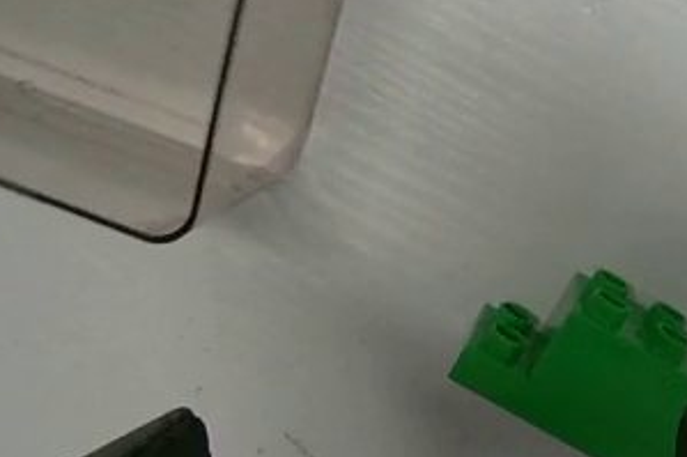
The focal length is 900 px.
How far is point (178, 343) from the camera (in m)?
0.249
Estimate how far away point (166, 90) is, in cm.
22.5
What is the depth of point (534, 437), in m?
0.243
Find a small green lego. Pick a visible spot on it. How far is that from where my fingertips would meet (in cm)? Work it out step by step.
Where the fingertips would meet: pixel (440, 431), depth ≈ 14.9 cm
Small green lego: pixel (607, 375), depth ≈ 19.9 cm
Ahead = object depth − fingertip depth = 19.9 − 14.9 = 5.0 cm
Right of the fingertips ≈ 3.5 cm
Down from the fingertips ≈ -0.7 cm
Straight-line distance = √(ahead² + right² + down²) = √(5.0² + 3.5² + (-0.7)²) = 6.1 cm
